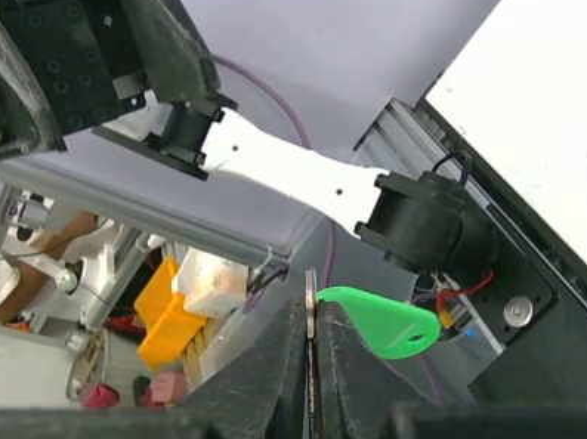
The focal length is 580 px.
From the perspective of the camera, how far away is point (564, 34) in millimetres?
595

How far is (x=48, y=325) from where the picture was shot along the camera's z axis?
2.788 metres

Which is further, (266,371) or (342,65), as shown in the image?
(342,65)

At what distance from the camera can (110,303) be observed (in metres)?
1.423

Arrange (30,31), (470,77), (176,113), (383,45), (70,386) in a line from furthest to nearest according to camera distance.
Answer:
(70,386)
(383,45)
(470,77)
(176,113)
(30,31)

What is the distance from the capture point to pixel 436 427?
34 mm

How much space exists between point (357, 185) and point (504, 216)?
172 millimetres

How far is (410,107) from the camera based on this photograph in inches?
31.88

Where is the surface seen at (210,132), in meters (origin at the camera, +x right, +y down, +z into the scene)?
(-0.080, -0.085, 0.578)

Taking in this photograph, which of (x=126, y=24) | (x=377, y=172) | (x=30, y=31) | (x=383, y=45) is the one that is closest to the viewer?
(x=30, y=31)

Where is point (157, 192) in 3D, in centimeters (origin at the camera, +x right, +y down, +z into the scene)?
(-17.8, -3.4, 77.7)

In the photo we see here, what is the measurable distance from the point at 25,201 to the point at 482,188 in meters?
0.684

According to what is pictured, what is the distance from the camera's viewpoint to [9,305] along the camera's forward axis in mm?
1419

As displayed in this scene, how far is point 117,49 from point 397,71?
0.574 meters

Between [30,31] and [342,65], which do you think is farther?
[342,65]

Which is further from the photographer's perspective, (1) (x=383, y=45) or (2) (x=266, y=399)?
(1) (x=383, y=45)

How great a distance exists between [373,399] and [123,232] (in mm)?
1385

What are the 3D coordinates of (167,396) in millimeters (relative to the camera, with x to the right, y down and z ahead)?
(-532, 755, 2474)

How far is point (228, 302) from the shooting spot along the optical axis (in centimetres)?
92.6

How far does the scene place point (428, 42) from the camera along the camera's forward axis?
75.1cm

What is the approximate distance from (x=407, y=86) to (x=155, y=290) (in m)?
0.558

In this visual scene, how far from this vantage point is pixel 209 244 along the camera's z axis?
0.823m

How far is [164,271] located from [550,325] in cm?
69.6
